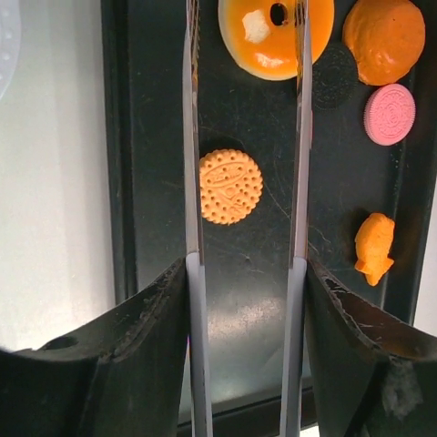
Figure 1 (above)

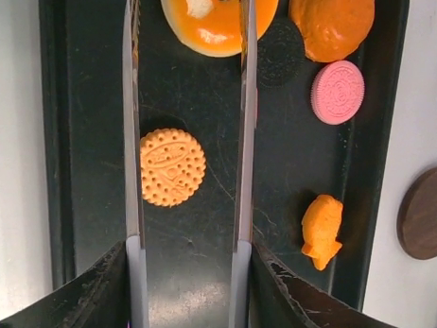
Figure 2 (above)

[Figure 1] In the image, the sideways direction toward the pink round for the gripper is right.
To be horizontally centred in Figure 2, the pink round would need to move left.
